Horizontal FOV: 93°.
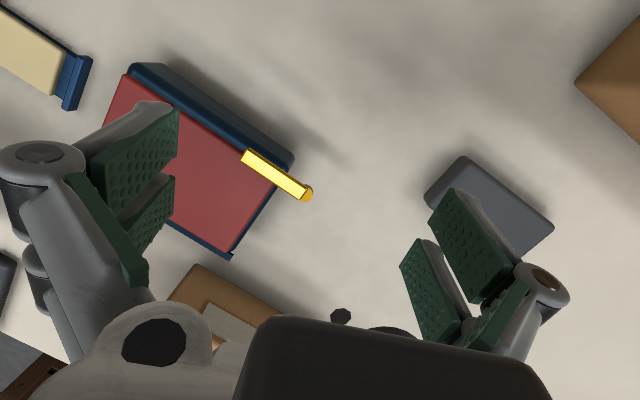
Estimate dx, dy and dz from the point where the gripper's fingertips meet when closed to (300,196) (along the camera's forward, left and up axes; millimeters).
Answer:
(120, 11, 3)

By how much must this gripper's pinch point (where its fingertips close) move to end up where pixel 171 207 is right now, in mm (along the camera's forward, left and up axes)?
(-3, 59, -3)

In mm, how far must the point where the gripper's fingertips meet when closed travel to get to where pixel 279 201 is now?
213

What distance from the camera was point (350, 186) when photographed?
1.086 ft

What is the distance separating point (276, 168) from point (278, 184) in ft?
0.045

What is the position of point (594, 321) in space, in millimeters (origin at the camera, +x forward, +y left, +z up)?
(376, -337, -149)

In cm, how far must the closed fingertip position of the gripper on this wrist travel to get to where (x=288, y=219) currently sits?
22.0

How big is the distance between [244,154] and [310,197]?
64 mm

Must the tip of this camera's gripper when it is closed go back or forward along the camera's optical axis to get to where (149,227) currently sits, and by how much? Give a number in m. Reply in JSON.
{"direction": "back", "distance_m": 0.020}

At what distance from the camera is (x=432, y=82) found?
285 mm

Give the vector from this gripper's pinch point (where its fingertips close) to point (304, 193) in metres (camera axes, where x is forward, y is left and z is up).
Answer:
(0.119, 0.007, 0.005)

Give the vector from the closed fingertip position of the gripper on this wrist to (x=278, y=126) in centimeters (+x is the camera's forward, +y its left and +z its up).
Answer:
(17.6, 3.7, 7.5)

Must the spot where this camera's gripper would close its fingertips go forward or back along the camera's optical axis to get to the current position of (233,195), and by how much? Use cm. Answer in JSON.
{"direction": "forward", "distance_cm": 14.4}

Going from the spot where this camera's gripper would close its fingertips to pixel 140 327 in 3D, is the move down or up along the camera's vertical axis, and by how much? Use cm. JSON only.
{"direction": "down", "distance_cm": 1.9}

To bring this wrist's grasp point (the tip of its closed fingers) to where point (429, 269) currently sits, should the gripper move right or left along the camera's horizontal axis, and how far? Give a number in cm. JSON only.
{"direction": "right", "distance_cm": 5.3}

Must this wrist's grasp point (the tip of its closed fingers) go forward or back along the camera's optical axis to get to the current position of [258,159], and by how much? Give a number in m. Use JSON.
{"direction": "forward", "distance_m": 0.110}

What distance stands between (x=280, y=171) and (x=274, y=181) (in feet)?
0.033

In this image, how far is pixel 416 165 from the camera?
1.038 feet

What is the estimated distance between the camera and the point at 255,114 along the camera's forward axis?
1.013 feet

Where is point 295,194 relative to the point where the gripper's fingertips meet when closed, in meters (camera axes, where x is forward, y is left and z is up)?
(0.120, 0.015, 0.005)
